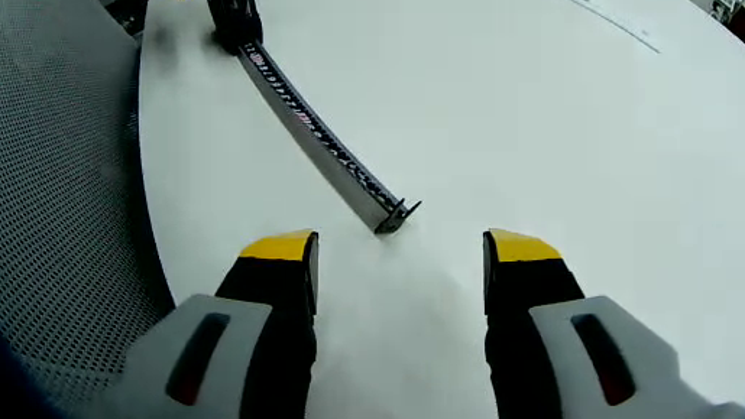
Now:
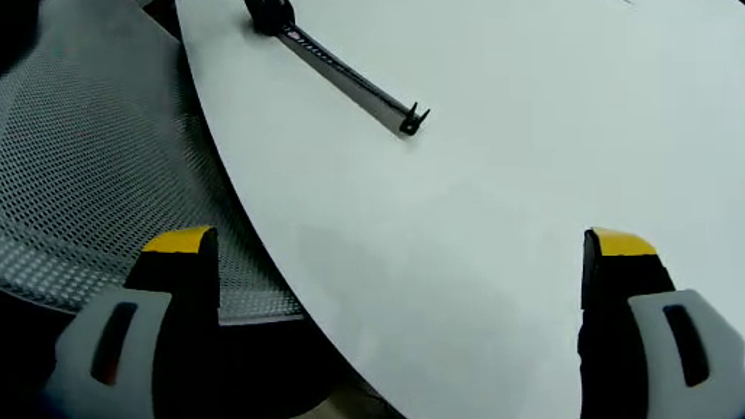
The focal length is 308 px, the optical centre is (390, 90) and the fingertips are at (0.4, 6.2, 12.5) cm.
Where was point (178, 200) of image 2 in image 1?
[94, 236]
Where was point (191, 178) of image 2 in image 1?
[112, 212]
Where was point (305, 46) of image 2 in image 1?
[268, 77]
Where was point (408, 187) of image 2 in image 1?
[376, 305]
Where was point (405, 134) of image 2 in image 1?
[384, 232]
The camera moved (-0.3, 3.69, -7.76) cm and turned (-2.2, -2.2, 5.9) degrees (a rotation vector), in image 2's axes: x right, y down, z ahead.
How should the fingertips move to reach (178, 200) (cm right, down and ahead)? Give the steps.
Match in image 1: (94, 236)
Lens distortion: too large to triangulate
Estimated depth ≈ 17.7 cm
Right of the camera ≈ -15.6 cm
Down from the camera ≈ 8.1 cm
From the fingertips = (right, down, depth) - fingertips = (-15.6, 8.1, 17.7) - (0.4, 6.2, 12.5) = (-16.0, 1.9, 5.2) cm
Between the fingers? no
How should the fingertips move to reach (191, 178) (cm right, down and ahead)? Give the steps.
Match in image 1: (112, 212)
Lens distortion: too large to triangulate
Estimated depth ≈ 21.8 cm
Right of the camera ≈ -17.2 cm
Down from the camera ≈ 7.6 cm
From the fingertips = (right, down, depth) - fingertips = (-17.2, 7.6, 21.8) - (0.4, 6.2, 12.5) = (-17.6, 1.4, 9.3) cm
Between the fingers? no
